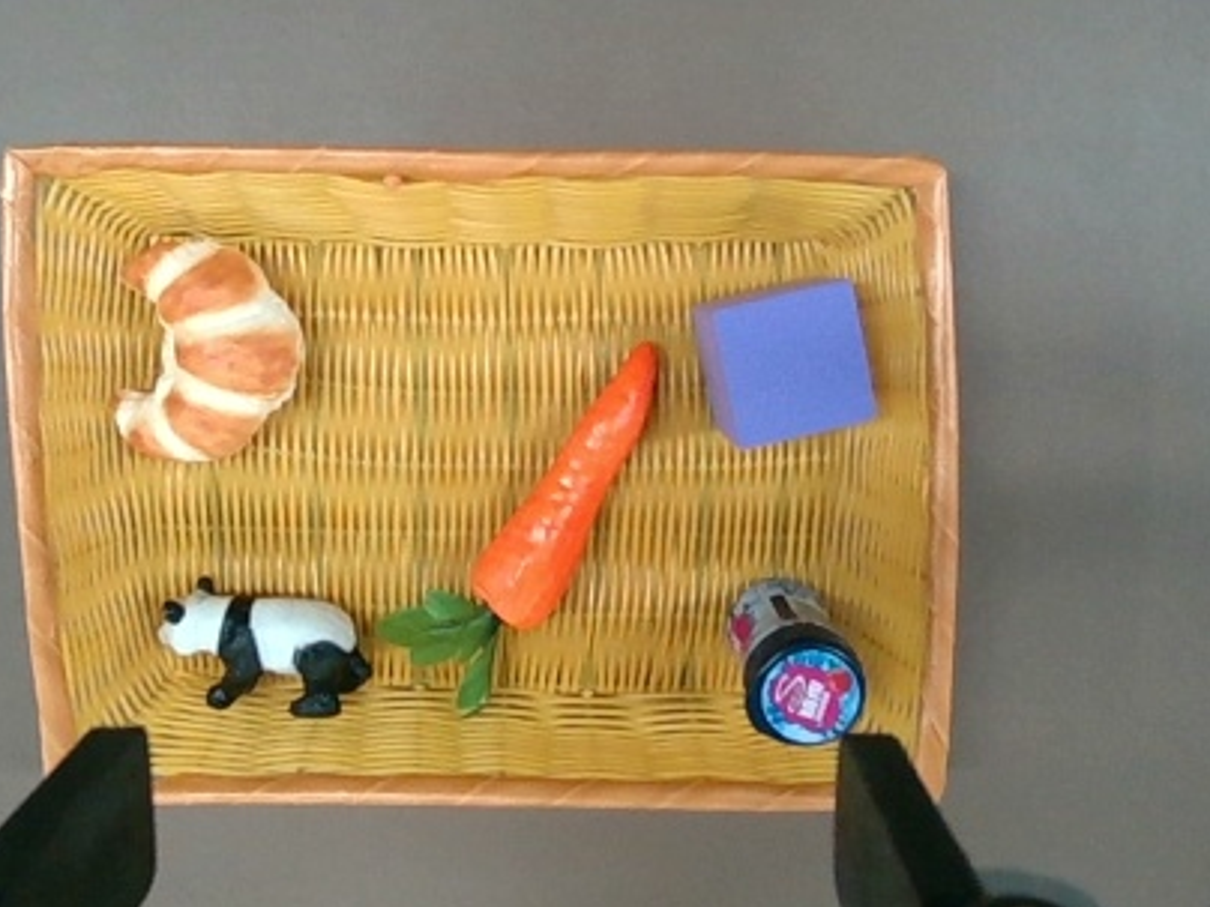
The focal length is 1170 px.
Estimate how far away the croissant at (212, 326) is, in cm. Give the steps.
Real size ~ 9.5 cm
Edges: (205, 458), (217, 243)
Size in pixels = sqrt((217 - 205)**2 + (458 - 243)**2) = 215 px
Depth = focal length * real size / size in pixels = 1170 * 9.5 / 215 = 51.7 cm
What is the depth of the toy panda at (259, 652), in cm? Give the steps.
Real size ~ 9.7 cm
Edges: (160, 632), (369, 675)
Size in pixels = sqrt((369 - 160)**2 + (675 - 632)**2) = 213 px
Depth = focal length * real size / size in pixels = 1170 * 9.7 / 213 = 53.3 cm
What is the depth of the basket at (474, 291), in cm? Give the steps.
Real size ~ 39.7 cm
Edges: (15, 473), (953, 483)
Size in pixels = sqrt((953 - 15)**2 + (483 - 473)**2) = 938 px
Depth = focal length * real size / size in pixels = 1170 * 39.7 / 938 = 49.5 cm
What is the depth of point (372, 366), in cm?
54.7
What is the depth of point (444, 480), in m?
0.552
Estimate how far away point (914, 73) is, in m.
0.541
